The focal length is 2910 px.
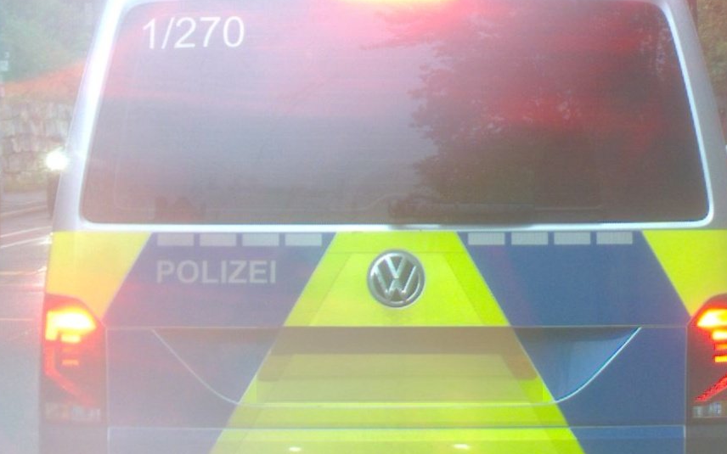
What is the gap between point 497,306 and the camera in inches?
275

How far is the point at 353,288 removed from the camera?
7005 mm

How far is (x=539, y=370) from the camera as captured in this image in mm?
7005

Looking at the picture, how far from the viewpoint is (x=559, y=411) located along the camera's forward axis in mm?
6997

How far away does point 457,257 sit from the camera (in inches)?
274

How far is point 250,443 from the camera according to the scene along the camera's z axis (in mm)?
7012

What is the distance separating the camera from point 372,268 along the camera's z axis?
698cm

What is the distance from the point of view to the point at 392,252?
699 centimetres

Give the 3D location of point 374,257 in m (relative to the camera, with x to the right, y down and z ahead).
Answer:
(0.03, 0.07, 6.98)

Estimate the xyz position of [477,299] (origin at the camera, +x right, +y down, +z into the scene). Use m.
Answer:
(0.27, 0.17, 7.00)

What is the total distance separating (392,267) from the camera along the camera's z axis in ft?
22.9
